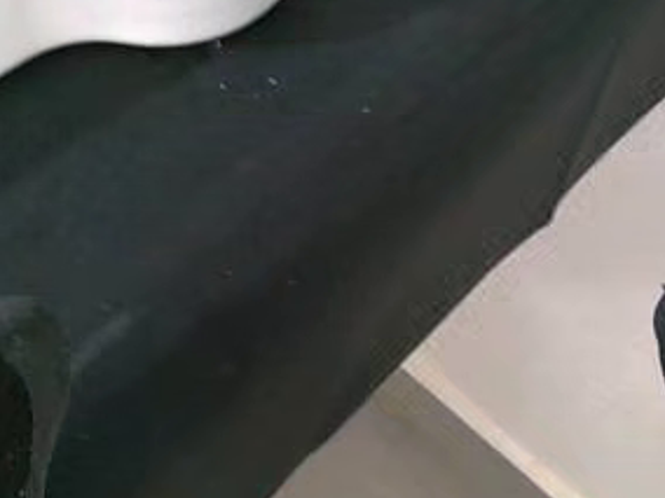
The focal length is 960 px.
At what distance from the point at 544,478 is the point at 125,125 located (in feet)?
2.675

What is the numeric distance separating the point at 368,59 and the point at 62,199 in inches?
3.00

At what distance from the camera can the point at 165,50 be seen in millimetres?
209

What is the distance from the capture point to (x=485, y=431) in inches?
37.65

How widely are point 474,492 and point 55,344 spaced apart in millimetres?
873

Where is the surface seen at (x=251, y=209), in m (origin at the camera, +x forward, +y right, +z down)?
(0.194, -0.016, -0.008)

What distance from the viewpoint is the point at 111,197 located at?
0.188 m

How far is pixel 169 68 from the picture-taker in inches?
8.15

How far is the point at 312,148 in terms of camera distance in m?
0.204

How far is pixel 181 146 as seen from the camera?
0.647ft

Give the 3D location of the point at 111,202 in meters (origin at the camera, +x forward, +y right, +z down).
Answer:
(0.188, -0.043, -0.009)

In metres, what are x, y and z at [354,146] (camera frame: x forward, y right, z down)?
(0.209, 0.005, -0.022)

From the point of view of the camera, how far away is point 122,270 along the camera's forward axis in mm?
180

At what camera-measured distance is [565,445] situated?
876 millimetres

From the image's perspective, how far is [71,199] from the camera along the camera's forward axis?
186 mm
